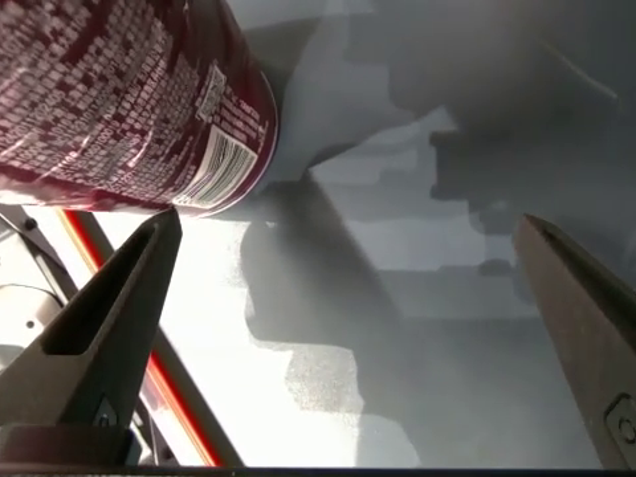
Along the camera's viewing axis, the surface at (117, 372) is 8.4 centimeters out.
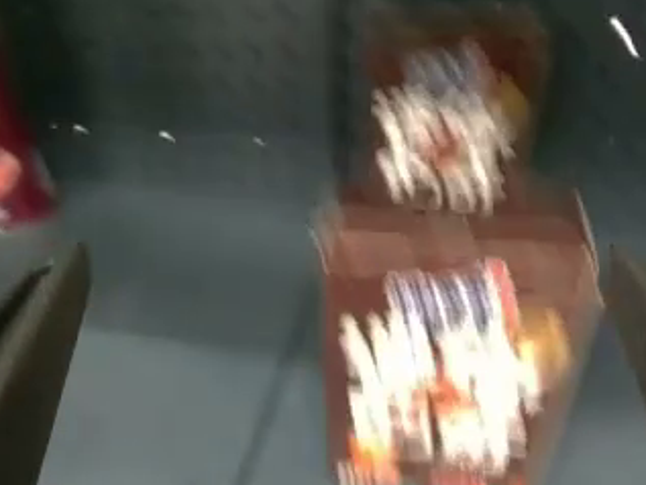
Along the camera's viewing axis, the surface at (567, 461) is 32.1 centimeters out.
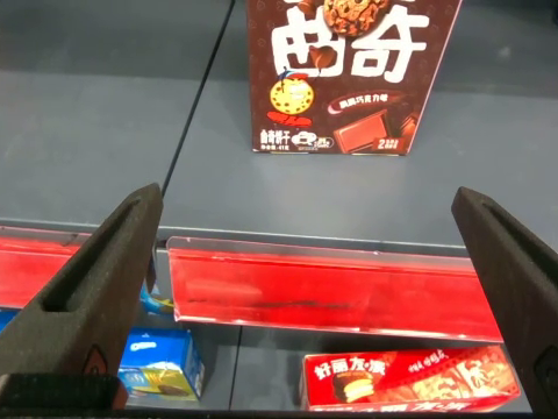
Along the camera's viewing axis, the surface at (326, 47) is 16.9 centimeters out.
